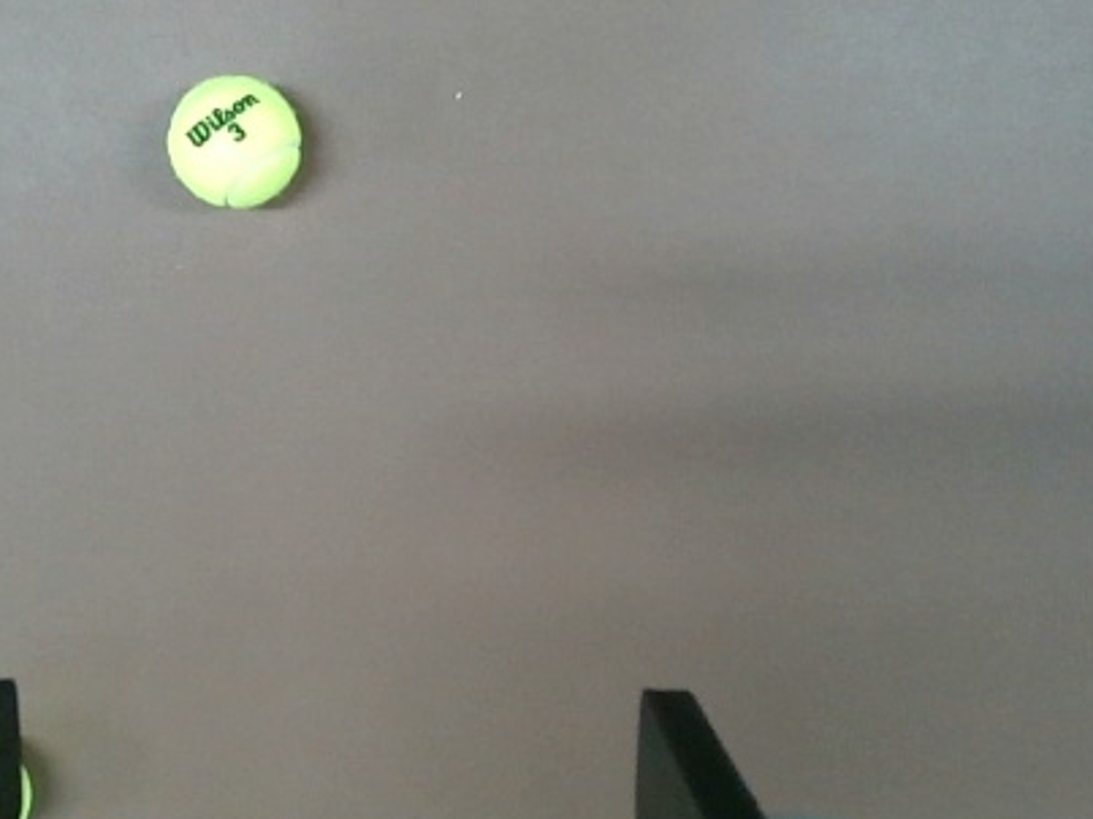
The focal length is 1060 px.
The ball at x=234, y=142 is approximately 6.6 centimetres in width.
